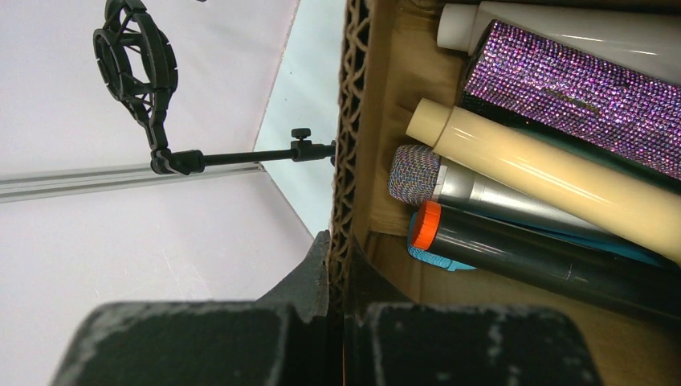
Estimate the distance between the camera and pixel (28, 271). I need it in centimetres. Reply in plain English.
=> It's roughly 47.0 centimetres from the lens.
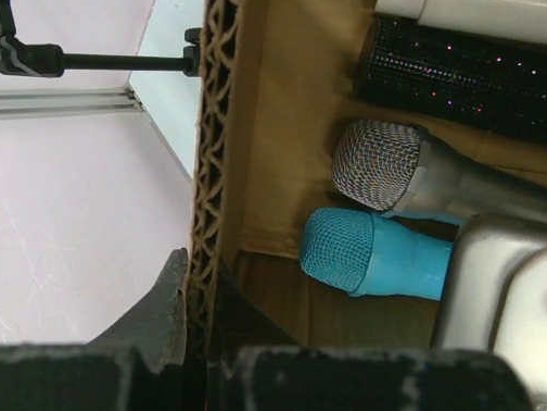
Estimate the distance between the camera and pixel (234, 341). I need it in centimetres. Reply in plain English.
=> It's roughly 8.1 centimetres from the lens.
